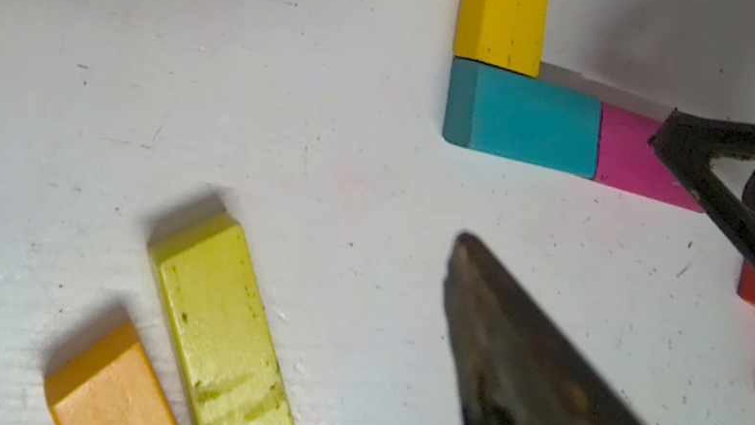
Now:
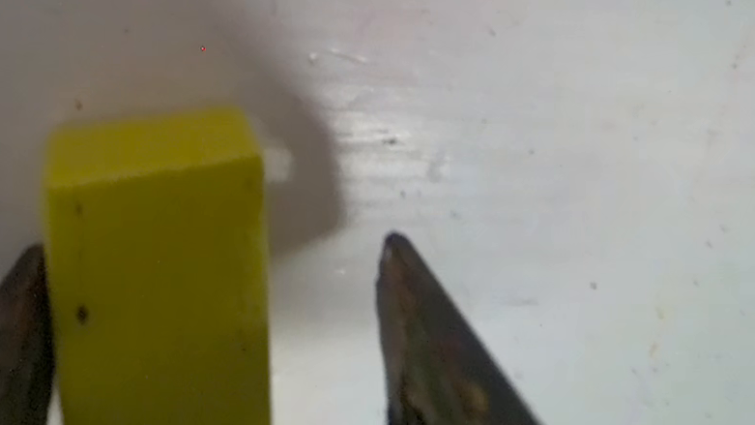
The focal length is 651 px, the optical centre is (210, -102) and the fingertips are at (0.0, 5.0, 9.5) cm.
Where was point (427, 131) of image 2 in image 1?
[366, 241]
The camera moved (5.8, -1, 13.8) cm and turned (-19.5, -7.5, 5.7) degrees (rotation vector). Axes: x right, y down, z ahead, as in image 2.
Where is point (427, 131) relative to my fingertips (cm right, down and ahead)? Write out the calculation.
Match in image 1: (366, 241)
Lens distortion: small, but non-square pixels can throw off triangulation
Depth by eye ≈ 10.2 cm
Right of the camera ≈ 3.4 cm
Down from the camera ≈ 3.4 cm
Offset = (right, down, depth) − fingertips = (3.4, 3.4, 10.2) − (0.0, 5.0, 9.5) = (3.4, -1.6, 0.7) cm
Would the fingertips close on that exact spot? maybe
